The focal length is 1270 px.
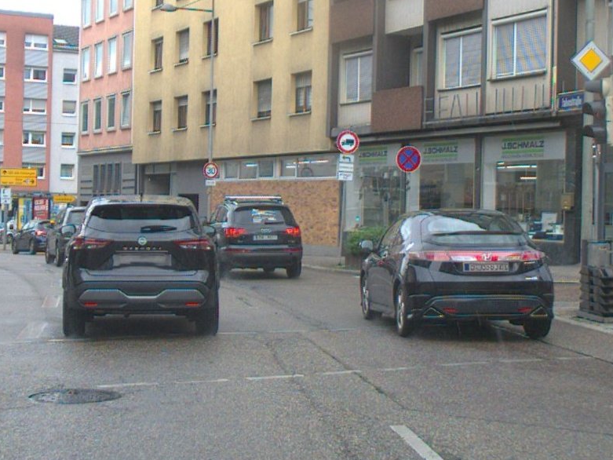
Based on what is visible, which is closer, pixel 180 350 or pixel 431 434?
pixel 431 434

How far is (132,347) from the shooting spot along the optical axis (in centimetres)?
1356

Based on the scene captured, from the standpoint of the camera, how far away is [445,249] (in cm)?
1423

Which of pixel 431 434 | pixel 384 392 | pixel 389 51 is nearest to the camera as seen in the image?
pixel 431 434

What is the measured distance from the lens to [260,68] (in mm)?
47207

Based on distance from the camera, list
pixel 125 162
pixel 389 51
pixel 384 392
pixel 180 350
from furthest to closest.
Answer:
pixel 125 162, pixel 389 51, pixel 180 350, pixel 384 392

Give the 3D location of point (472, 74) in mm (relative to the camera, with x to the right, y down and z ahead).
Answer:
(4565, -4088, 35282)

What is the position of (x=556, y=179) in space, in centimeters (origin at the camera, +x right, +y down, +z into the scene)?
(762, -150, 3942)

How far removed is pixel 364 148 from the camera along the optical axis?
41.0 m

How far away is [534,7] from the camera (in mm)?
32088

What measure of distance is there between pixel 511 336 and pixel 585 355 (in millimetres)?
1950

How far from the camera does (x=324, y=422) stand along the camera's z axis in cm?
897

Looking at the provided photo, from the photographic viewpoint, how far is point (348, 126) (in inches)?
1617

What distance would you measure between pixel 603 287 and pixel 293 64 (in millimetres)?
29147

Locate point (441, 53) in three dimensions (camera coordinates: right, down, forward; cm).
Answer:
(385, -480, 3646)

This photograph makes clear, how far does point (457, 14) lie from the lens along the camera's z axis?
35226mm

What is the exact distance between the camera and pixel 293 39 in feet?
147

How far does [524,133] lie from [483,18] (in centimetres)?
340

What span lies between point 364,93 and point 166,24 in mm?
18483

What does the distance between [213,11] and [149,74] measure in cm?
797

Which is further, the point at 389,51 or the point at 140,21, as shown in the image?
the point at 140,21

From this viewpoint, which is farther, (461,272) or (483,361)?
(461,272)

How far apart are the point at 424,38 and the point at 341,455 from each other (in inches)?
1273
